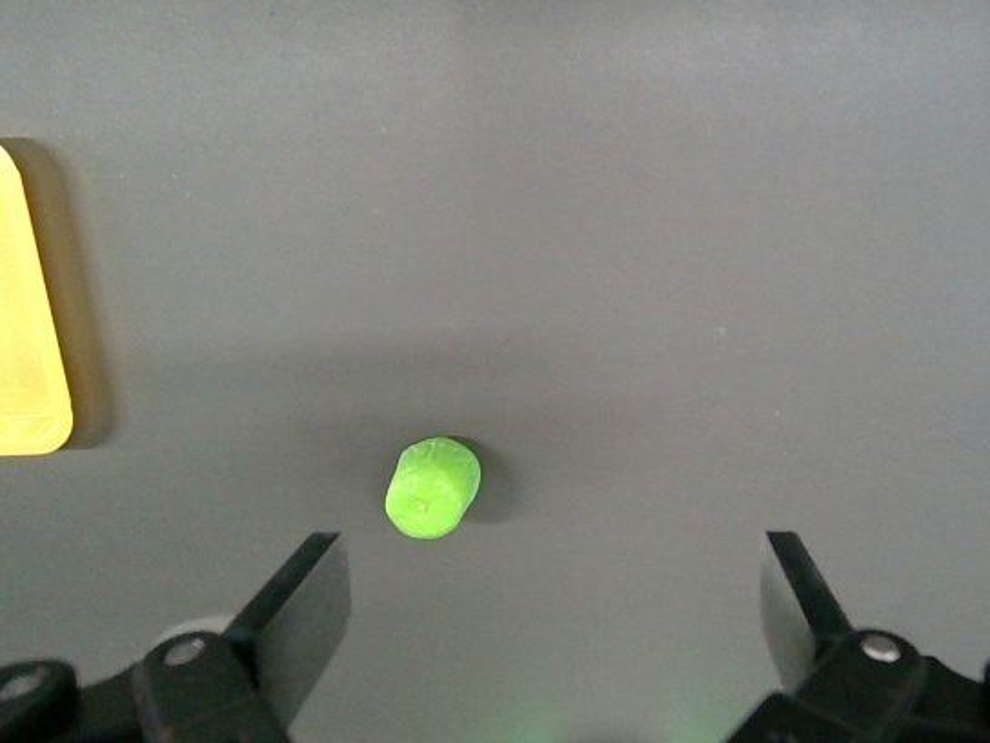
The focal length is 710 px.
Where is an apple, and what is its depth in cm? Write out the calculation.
Position in the image: (434, 490)
Opposite edges: (408, 536), (456, 440)
Apparent size = √((456 − 408)² + (536 − 440)²) = 107 px
Physical size ≈ 8.6 cm
Distance from the camera = focal length × physical size / apparent size = 710 × 8.6 / 107 = 57.1 cm
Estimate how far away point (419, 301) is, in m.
0.577
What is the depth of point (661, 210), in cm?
55.4
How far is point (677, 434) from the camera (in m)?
0.599
